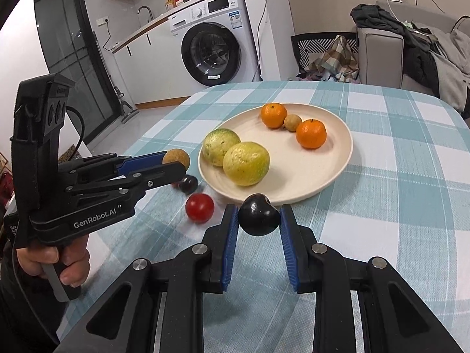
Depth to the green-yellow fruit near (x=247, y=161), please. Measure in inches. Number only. 7.8
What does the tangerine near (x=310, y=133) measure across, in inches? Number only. 1.5
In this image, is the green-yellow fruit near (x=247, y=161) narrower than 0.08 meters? Yes.
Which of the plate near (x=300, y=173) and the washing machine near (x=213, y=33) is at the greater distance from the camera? washing machine
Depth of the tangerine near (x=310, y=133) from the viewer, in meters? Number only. 0.237
